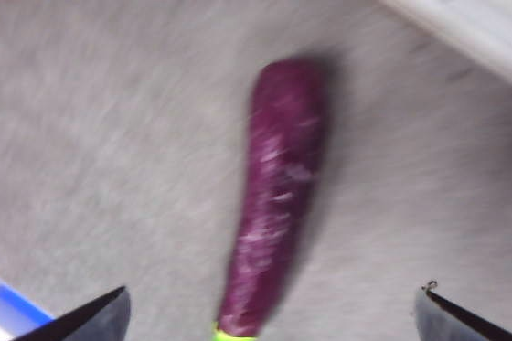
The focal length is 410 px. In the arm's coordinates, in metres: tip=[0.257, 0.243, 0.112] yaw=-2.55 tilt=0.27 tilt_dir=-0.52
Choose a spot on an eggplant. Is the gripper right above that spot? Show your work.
Eggplant: at (274, 206)
Where the gripper would land: (295, 248)
Error right in the image ≈ -0.009 m
Error up in the image ≈ 0.023 m
Image right, in the arm's axes = (cos(yaw), sin(yaw)) = (cos(-2.55), sin(-2.55)) = (-0.830, -0.558)
Image up, in the arm's axes = (-sin(yaw), cos(yaw)) = (0.558, -0.830)
Move = error right · image right + error up · image up = -0.009 · (-0.830, -0.558) + 0.023 · (0.558, -0.830) = (0.020, -0.014) m
Target = tip + move = (0.257, 0.243) + (0.020, -0.014) = (0.277, 0.229) m
Length of the move = √(0.020² + (-0.014)²) = 0.024 m
Lined up (within 0.02 m)? 0.024 ≥ 0.02, so no
